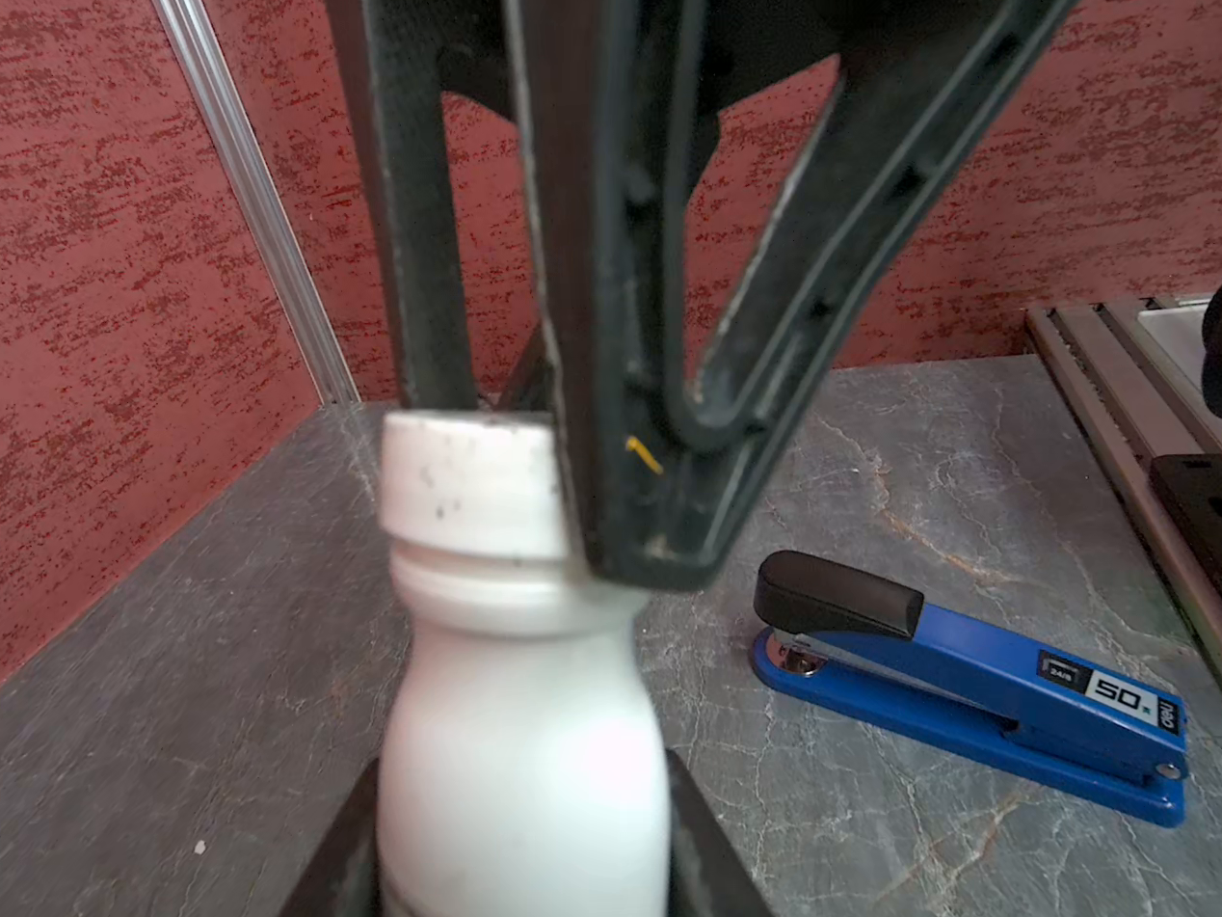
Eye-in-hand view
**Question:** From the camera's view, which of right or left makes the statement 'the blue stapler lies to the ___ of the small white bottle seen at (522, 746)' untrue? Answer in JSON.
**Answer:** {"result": "left"}

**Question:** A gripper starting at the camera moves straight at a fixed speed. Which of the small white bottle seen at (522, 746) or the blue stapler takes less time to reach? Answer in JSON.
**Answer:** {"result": "the small white bottle"}

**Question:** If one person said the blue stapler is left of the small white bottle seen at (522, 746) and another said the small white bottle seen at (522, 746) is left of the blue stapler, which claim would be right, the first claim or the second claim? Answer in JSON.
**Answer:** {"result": "the second claim"}

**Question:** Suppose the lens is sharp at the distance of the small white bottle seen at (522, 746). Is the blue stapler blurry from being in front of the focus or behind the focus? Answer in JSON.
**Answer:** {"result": "behind the focus"}

